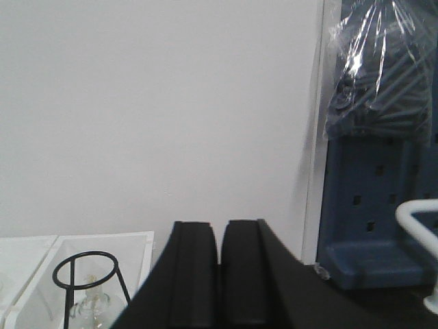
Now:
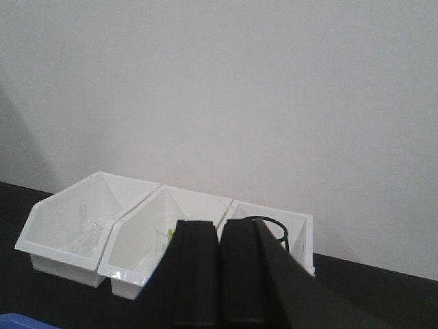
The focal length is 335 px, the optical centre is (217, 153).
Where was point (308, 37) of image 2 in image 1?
[107, 36]
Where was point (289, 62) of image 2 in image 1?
[93, 66]
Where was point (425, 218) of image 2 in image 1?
[262, 205]
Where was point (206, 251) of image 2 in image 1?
on the gripper
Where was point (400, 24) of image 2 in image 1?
[198, 17]
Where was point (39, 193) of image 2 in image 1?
out of view
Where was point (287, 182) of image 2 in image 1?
[123, 200]
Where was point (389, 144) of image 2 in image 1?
[216, 140]
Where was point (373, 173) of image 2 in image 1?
[207, 172]
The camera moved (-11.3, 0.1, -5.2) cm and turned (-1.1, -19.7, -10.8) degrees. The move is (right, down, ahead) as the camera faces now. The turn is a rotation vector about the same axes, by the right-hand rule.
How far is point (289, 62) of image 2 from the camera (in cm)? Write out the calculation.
In image 1: (93, 66)
Lens distortion: small
With the camera's turn undone = (93, 66) rotated by (1.1, 19.7, 10.8) degrees = (230, 54)
Parallax in x = 230 - 289 = -59 px
Pixels from centre = 230 - 217 = 13 px
Depth = (focal length · move right - pixels from centre · move ahead) / parallax = (335 · (-11.3) - 13 · (-5.2)) / (-59) = (-3785.5 - (-67.6)) / (-59) = -3717.9 / (-59) = 63.0 cm
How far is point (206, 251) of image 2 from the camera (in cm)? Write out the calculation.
In image 1: it moves with the camera, so can't triangulate
Estimated depth ≈ 9.3 cm
